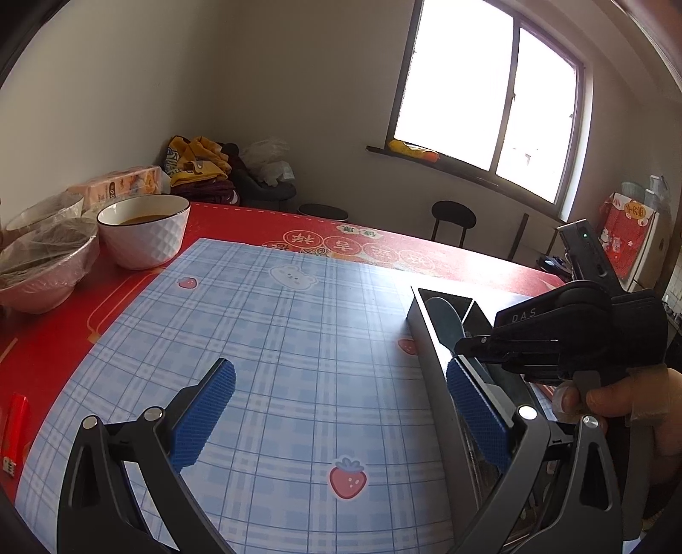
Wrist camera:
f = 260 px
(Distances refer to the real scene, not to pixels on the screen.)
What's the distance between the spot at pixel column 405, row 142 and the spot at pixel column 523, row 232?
Roughly 92.4 cm
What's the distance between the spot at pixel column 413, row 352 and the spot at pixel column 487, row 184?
Roughly 135.2 cm
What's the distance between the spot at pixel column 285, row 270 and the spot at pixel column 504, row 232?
Roughly 148.4 cm
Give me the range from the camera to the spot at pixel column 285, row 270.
Roughly 35.5 cm
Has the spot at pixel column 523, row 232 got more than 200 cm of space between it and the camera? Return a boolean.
False
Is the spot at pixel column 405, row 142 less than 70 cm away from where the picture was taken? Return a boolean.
False
